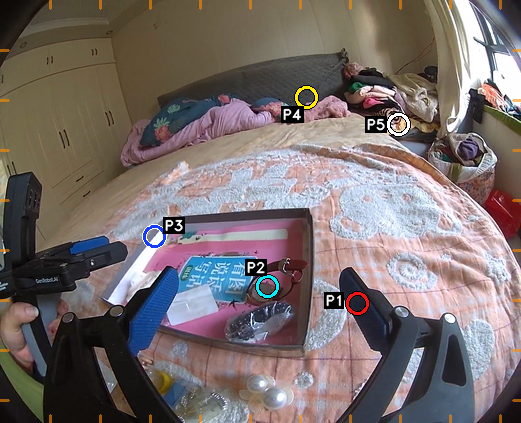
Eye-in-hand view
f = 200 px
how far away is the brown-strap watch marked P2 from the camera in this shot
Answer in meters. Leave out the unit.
0.238
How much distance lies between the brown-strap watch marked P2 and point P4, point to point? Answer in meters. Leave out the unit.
1.891
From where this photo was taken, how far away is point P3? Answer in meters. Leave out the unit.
0.368
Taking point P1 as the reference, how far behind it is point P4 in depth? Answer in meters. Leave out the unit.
1.547
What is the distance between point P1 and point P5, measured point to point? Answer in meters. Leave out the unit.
1.554
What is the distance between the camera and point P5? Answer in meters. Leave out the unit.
1.081
